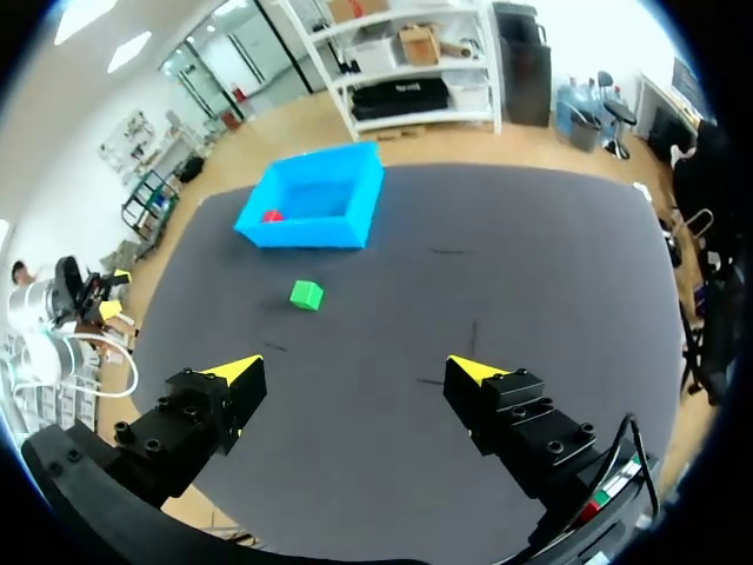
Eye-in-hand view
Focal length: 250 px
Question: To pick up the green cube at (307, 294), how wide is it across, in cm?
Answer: approximately 3.8 centimetres

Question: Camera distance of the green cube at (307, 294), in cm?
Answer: approximately 32.2 centimetres

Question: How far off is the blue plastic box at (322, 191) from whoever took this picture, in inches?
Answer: approximately 17.9 inches

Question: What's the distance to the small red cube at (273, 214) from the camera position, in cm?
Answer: approximately 42.4 centimetres

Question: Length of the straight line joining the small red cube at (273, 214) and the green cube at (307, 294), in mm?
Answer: approximately 191 millimetres

